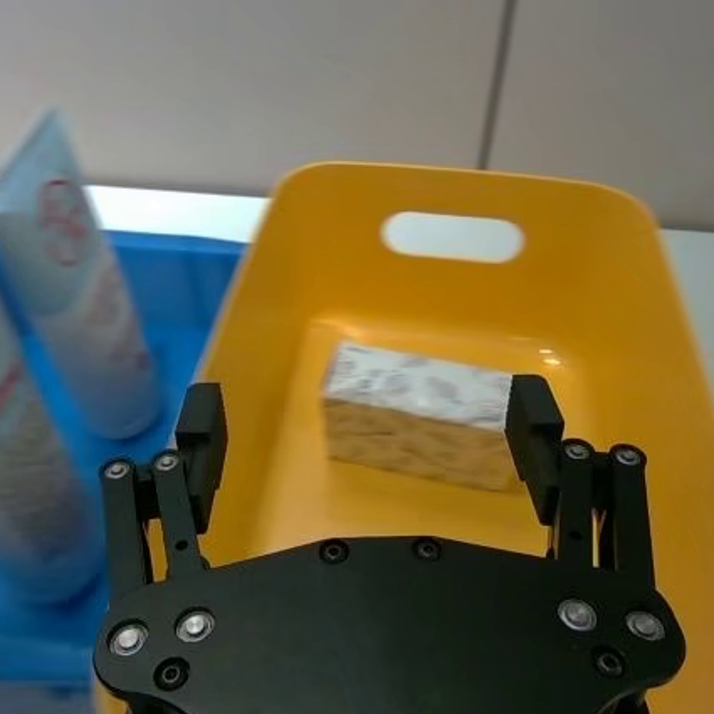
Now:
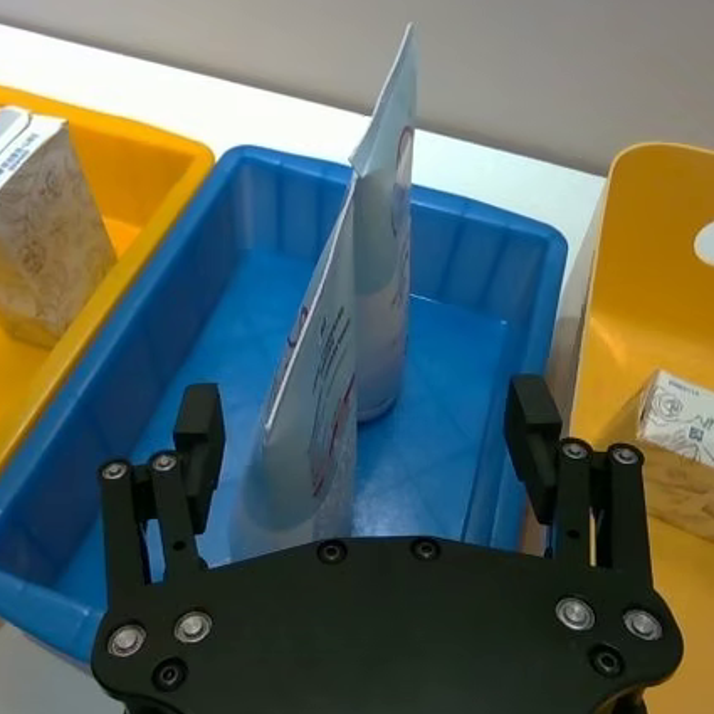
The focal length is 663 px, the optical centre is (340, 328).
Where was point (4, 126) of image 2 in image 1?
out of view
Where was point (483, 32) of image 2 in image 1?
[221, 105]
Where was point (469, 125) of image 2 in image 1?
[239, 182]
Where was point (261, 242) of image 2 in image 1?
hidden
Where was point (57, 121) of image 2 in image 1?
out of view
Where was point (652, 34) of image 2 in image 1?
[349, 84]
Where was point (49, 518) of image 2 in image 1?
out of view
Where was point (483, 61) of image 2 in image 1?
[230, 128]
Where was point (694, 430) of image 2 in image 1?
[364, 382]
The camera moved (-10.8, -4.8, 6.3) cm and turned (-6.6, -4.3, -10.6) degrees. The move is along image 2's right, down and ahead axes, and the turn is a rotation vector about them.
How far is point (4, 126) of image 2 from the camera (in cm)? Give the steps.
Match in image 1: out of view, so can't triangulate
Depth ≈ 27.5 cm
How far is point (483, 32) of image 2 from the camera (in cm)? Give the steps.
Match in image 1: (221, 105)
Lens distortion: small
Corrected for the turn = (221, 105) rotated by (6.6, 4.3, 10.6) degrees = (319, 4)
Parallax in x = 319 − 483 = -164 px
Pixels from centre = 319 − 340 = -21 px
Depth = (focal length × move right − pixels from centre × move ahead) ÷ parallax = (663 × (-10.8) − (-21) × 6.3) ÷ (-164) = (-7160.4 − (-132.3)) ÷ (-164) = -7028.1 ÷ (-164) = 42.9 cm
